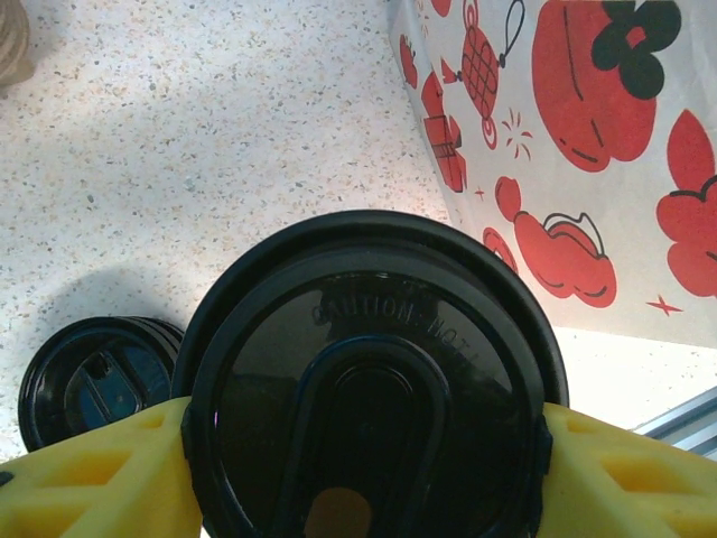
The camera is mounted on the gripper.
For this image, determine the depth of the surface at (457, 308). A rough figure will do. Spell it out.
Answer:
eight centimetres
From the camera, how far is the round black lid seen at (375, 382)? A rough figure will do. Spell it out.
Answer:
eight centimetres
Between the surface at (506, 182) and the surface at (196, 294), which is further from where the shot was taken?
Answer:
the surface at (196, 294)
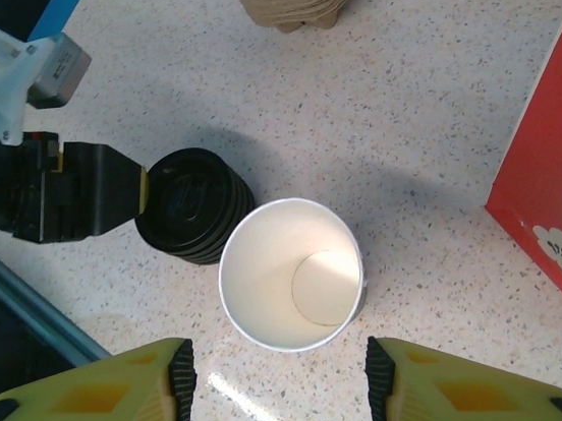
For this image, determine the depth of the olive-green paper cup seen at (292, 275). A rough figure will do. Spell it out.
Answer:
thirty-three centimetres
From the camera, how far is the red bag seen at (552, 196)? A rough figure will do. Spell it out.
Answer:
twenty centimetres
Between the surface at (80, 402) and the surface at (296, 403), which is further from where the shot was taken?
Answer:
the surface at (296, 403)
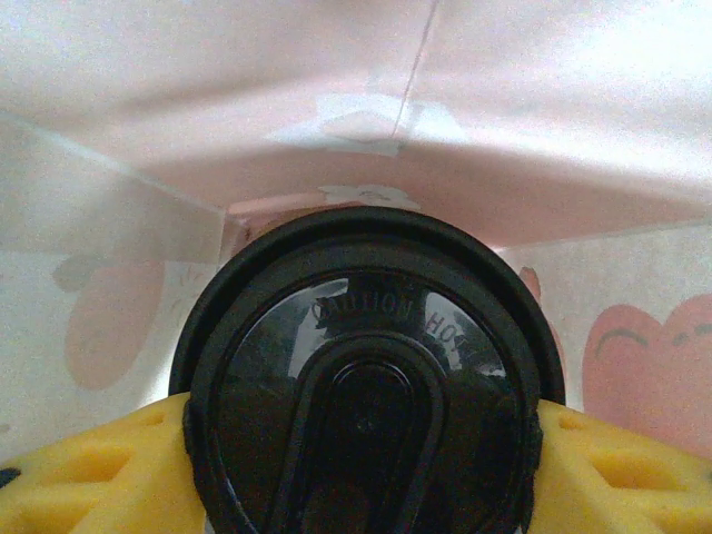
For this image, determine the depth of the surface at (216, 494). A rough figure will do. Spell it out.
Answer:
eight centimetres
From the camera, how far is the surface at (446, 484)? A rough figure will do. Spell it out.
Answer:
eight centimetres
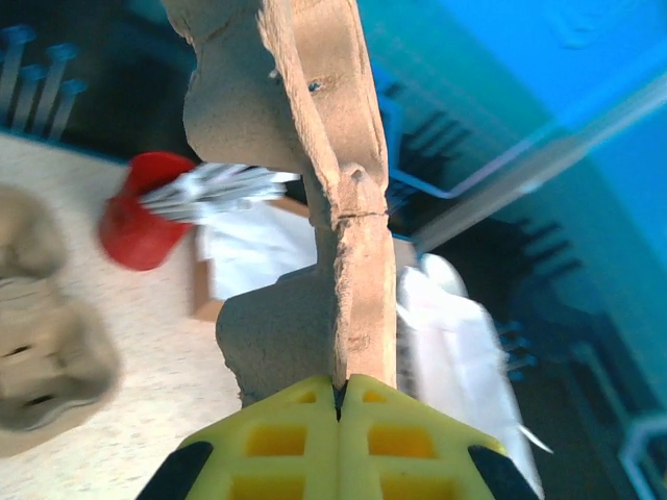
For this image, determine the depth of the surface at (323, 228). A rough figure will do. Spell it out.
Answer:
ten centimetres
From the camera, how far is the surface at (95, 133)? A rough figure will do. Spell it out.
Answer:
fifty-two centimetres
